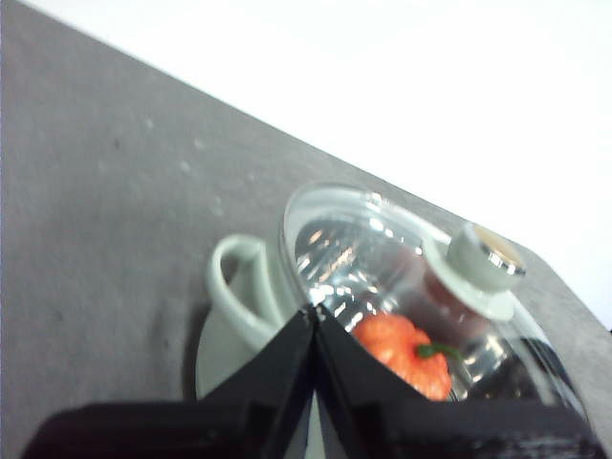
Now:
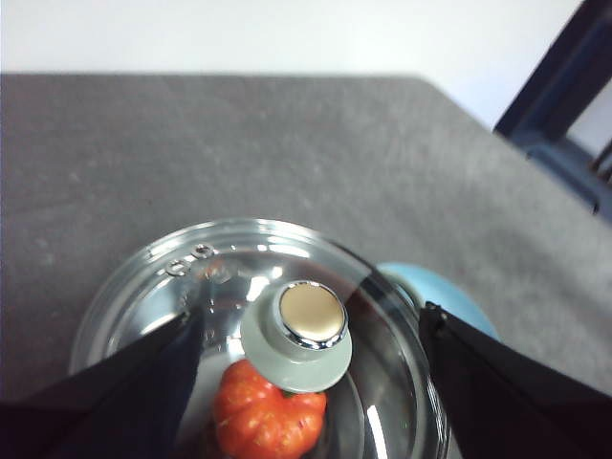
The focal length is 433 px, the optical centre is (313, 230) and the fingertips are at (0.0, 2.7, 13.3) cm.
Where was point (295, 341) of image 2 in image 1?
[485, 254]
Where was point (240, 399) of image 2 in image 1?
[379, 330]
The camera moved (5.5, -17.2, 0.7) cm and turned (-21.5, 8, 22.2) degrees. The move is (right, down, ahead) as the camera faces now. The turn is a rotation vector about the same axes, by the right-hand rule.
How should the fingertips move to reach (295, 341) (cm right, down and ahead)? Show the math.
Match in image 1: (485, 254)
Lens distortion: small
Corrected for the turn = (485, 254) rotated by (21.5, -8, -22.2) degrees = (394, 34)
Shift in y = 34 − 341 = -307 px
Pixels from centre = 34 − 230 = -196 px
Depth = (focal length × move down − pixels from centre × move ahead) ÷ shift = (433 × (-17.2) − (-196) × 0.7) ÷ (-307) = (-7447.6 − (-137.2)) ÷ (-307) = -7310.4 ÷ (-307) = 23.8 cm
Right of the camera = (x − centre x) × depth ÷ focal length = (295 − 313) × 23.8 ÷ 433 = -1.0 cm
Down from the camera = (y − centre y) × depth ÷ focal length = (341 − 230) × 23.8 ÷ 433 = 6.1 cm
From the fingertips = (right, down, depth) − fingertips = (-1.0, 6.1, 23.8) − (0.0, 2.7, 13.3) = (-1.0, 3.4, 10.5) cm
If I closed now, would that point be between the fingertips? no
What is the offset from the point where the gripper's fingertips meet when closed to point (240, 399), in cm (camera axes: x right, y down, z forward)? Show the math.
Match in image 1: (379, 330)
Lens distortion: small
Corrected for the turn = (379, 330) rotated by (21.5, -8, -22.2) degrees = (320, 149)
Shift in y = 149 − 399 = -250 px
Pixels from centre = 149 − 230 = -81 px
Depth = (focal length × move down − pixels from centre × move ahead) ÷ shift = (433 × (-17.2) − (-81) × 0.7) ÷ (-250) = (-7447.6 − (-56.7)) ÷ (-250) = -7390.9 ÷ (-250) = 29.6 cm
Right of the camera = (x − centre x) × depth ÷ focal length = (240 − 313) × 29.6 ÷ 433 = -5.0 cm
Down from the camera = (y − centre y) × depth ÷ focal length = (399 − 230) × 29.6 ÷ 433 = 11.6 cm
From the fingertips = (right, down, depth) − fingertips = (-5.0, 11.6, 29.6) − (0.0, 2.7, 13.3) = (-5.0, 8.9, 16.3) cm
If I closed now, would that point be between the fingertips? no
